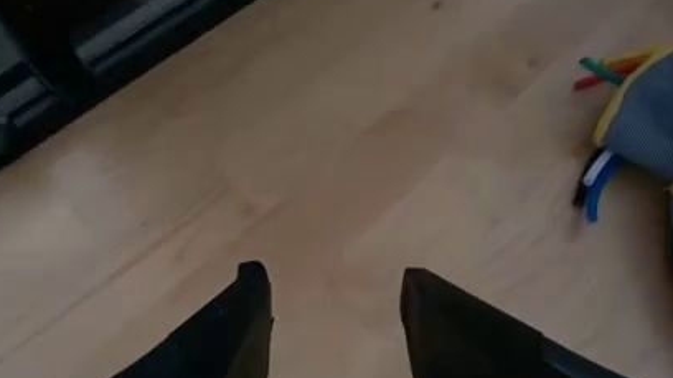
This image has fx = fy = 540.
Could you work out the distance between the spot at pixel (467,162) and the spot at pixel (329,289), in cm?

Estimated: 10.4 centimeters.

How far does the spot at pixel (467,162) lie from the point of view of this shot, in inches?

Depth: 11.7 inches.

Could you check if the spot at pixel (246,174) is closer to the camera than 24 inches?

Yes.

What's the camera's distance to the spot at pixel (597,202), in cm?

It's roughly 27.6 centimeters from the lens.

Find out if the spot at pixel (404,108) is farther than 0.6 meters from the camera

No.

